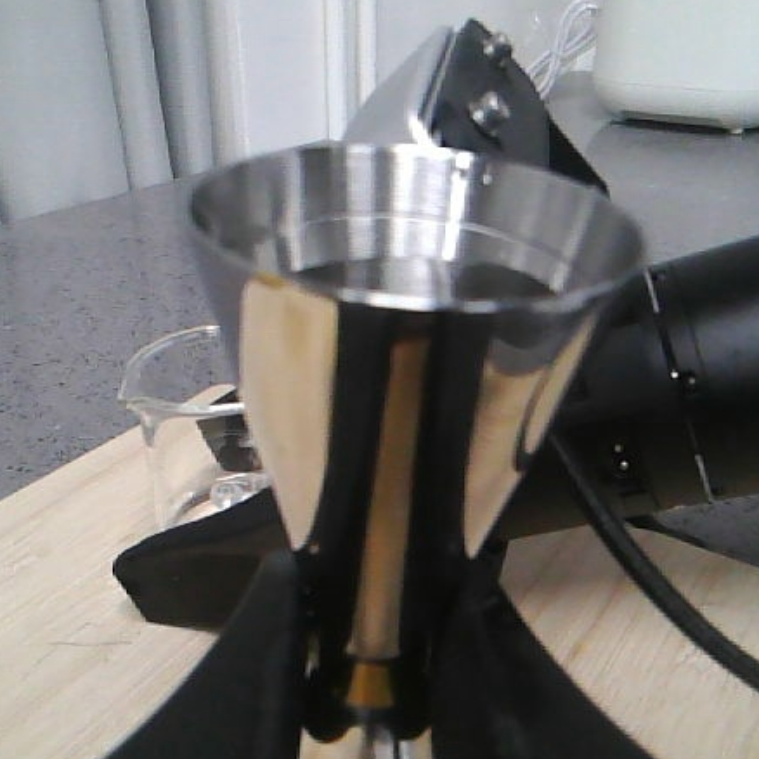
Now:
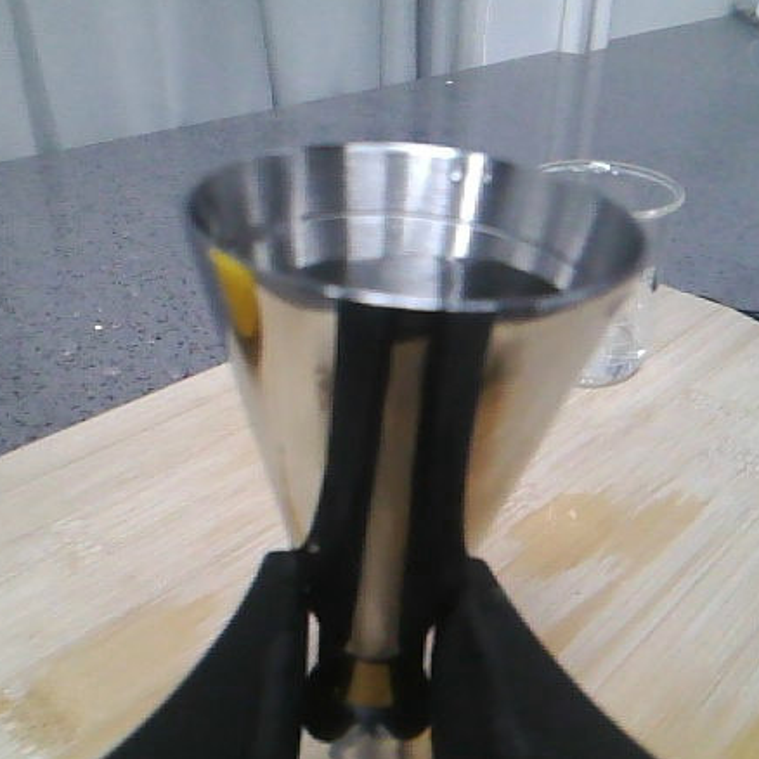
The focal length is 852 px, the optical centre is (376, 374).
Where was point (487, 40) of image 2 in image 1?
[249, 138]
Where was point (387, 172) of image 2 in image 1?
moved
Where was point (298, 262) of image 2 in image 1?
moved
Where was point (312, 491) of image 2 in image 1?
moved
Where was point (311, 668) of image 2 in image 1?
on the gripper
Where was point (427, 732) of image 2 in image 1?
on the gripper
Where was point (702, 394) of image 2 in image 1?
hidden
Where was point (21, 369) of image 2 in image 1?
out of view
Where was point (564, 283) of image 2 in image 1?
moved
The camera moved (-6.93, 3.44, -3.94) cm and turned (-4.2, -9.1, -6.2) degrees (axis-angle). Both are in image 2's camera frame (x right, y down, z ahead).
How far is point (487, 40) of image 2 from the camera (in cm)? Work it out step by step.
In image 1: (249, 138)
Lens distortion: small
With the camera's turn undone = (249, 138) rotated by (4.2, 9.1, 6.2) degrees = (414, 66)
Parallax in x = 414 − 487 = -73 px
Pixels from centre = 414 − 376 = 38 px
Depth = (focal length × move right − pixels from centre × move ahead) / parallax = (852 × (-6.93) − 38 × (-3.94)) / (-73) = (-5904.36 − (-149.72)) / (-73) = -5754.64 / (-73) = 78.8 cm
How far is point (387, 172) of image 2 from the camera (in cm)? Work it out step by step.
In image 1: it moved, so can't triangulate
Estimated depth ≈ 10.5 cm
